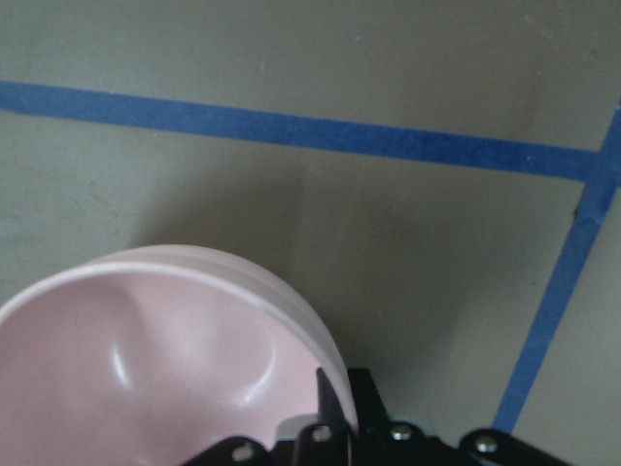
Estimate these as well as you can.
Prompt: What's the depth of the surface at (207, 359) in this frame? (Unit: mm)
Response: approx. 180 mm

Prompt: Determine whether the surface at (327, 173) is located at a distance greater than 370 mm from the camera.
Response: no

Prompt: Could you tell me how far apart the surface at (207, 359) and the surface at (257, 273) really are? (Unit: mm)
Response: approx. 53 mm

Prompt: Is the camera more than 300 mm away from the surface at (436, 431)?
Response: no

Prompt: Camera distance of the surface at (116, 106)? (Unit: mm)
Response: approx. 142 mm

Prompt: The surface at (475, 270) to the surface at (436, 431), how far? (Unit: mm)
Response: approx. 78 mm

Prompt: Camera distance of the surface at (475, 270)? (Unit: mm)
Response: approx. 161 mm

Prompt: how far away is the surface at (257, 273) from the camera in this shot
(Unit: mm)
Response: approx. 150 mm

